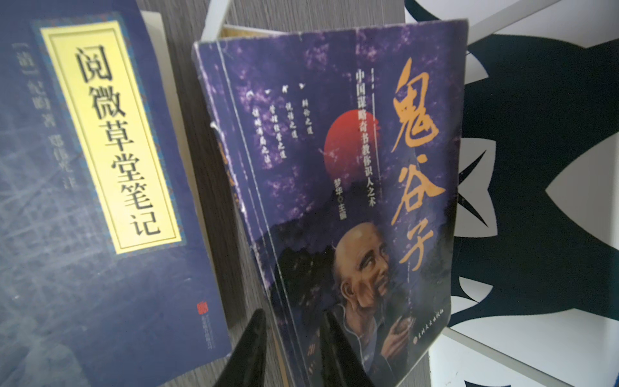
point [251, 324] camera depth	3 inches
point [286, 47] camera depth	4 inches
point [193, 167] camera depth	5 inches
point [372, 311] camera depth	5 inches
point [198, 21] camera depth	5 inches
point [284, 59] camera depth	4 inches
